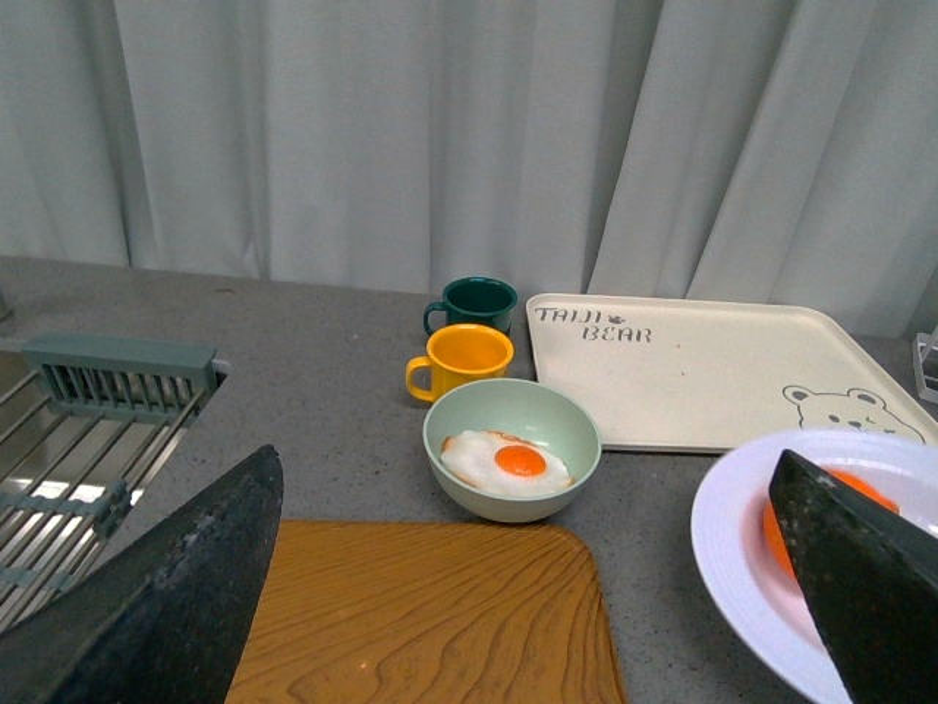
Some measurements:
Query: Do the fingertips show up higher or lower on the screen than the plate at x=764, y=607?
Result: higher
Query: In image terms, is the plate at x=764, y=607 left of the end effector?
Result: nope
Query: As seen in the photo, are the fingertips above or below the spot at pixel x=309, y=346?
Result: below
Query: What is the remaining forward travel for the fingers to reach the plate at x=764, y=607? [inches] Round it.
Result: around 6 in
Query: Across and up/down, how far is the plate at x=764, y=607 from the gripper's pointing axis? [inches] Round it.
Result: 6 in to the right; 9 in down
